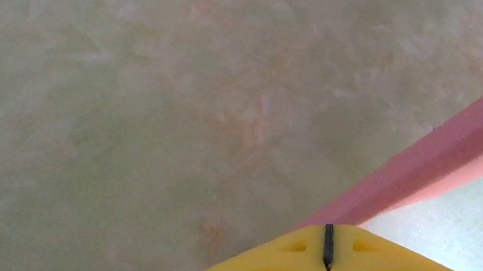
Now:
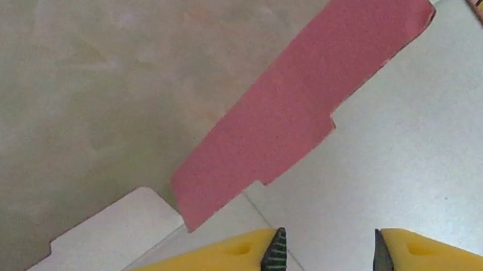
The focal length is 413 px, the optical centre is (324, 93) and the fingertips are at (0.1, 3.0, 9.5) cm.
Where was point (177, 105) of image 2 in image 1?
[170, 102]
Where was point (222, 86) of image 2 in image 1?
[223, 85]
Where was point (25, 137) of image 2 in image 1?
[0, 129]
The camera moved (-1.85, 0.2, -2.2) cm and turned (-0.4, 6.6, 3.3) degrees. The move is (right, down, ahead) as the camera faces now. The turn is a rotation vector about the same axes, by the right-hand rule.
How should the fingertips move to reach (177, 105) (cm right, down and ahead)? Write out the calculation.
Same point in image 1: (170, 102)
Lens distortion: small
Corrected for the turn = (170, 102) rotated by (0.4, -6.6, -3.3) degrees = (114, 110)
Parallax in x = 114 - 177 = -63 px
Pixels from centre = 114 - 324 = -210 px
Depth = (focal length * move right - pixels from centre * move ahead) / parallax = (413 * (-1.85) - (-210) * (-2.2)) / (-63) = (-764.05 - 462) / (-63) = -1226.05 / (-63) = 19.5 cm
Right of the camera = (x - centre x) * depth / focal length = (177 - 324) * 19.5 / 413 = -6.9 cm
Down from the camera = (y - centre y) * depth / focal length = (105 - 93) * 19.5 / 413 = 0.6 cm
From the fingertips = (right, down, depth) - fingertips = (-6.9, 0.6, 19.5) - (0.1, 3.0, 9.5) = (-7.0, -2.4, 10.0) cm
Would the fingertips close on that exact spot? no
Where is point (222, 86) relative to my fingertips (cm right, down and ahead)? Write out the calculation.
Same point in image 1: (223, 85)
Lens distortion: small
Corrected for the turn = (223, 85) rotated by (0.4, -6.6, -3.3) degrees = (170, 89)
Parallax in x = 170 - 222 = -52 px
Pixels from centre = 170 - 324 = -154 px
Depth = (focal length * move right - pixels from centre * move ahead) / parallax = (413 * (-1.85) - (-154) * (-2.2)) / (-52) = (-764.05 - 338.8) / (-52) = -1102.85 / (-52) = 21.2 cm
Right of the camera = (x - centre x) * depth / focal length = (222 - 324) * 21.2 / 413 = -5.2 cm
Down from the camera = (y - centre y) * depth / focal length = (86 - 93) * 21.2 / 413 = -0.4 cm
From the fingertips = (right, down, depth) - fingertips = (-5.2, -0.4, 21.2) - (0.1, 3.0, 9.5) = (-5.3, -3.4, 11.7) cm
Would the fingertips close on that exact spot? no
